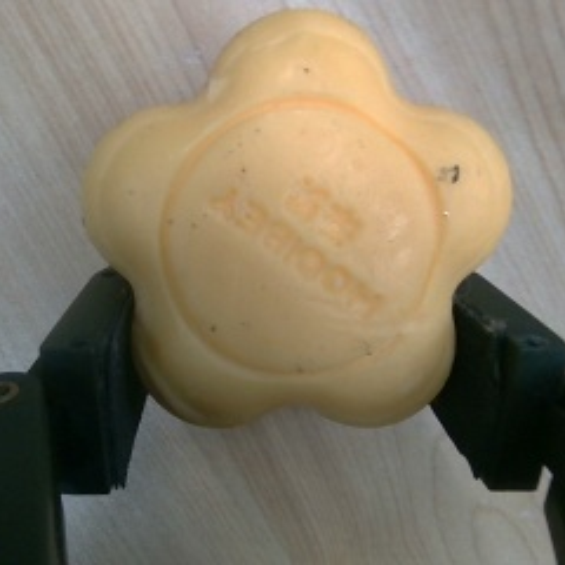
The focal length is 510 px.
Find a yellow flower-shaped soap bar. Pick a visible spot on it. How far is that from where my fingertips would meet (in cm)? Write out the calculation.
Where the fingertips would meet: pixel (293, 321), depth ≈ 11.2 cm
Yellow flower-shaped soap bar: pixel (297, 198), depth ≈ 6.7 cm
Forward = object depth - fingertip depth = 6.7 - 11.2 = -4.5 cm
Right of the fingertips ≈ -0.3 cm
Down from the fingertips ≈ -1.9 cm
Distance = √(forward² + right² + down²) = √((-4.5)² + (-0.3)² + (-1.9)²) = 4.9 cm
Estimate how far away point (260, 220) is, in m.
0.068
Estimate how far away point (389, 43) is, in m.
0.106
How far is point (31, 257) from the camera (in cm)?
11.0
